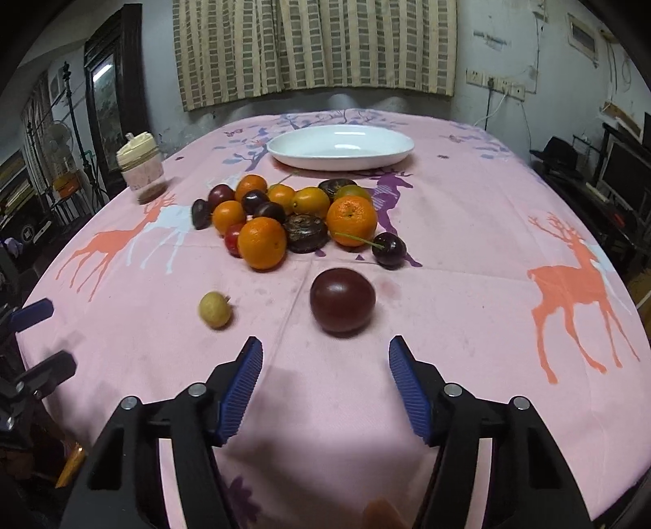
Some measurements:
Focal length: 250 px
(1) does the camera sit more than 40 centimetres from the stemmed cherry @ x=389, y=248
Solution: No
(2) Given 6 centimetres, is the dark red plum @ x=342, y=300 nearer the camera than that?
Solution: No
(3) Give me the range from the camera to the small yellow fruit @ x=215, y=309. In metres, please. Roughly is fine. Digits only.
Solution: 0.16
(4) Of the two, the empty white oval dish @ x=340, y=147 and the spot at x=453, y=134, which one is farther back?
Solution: spot at x=453, y=134
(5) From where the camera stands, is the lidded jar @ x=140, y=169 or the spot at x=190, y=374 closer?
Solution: spot at x=190, y=374
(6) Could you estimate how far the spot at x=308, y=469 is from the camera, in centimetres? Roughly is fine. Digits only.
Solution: 10
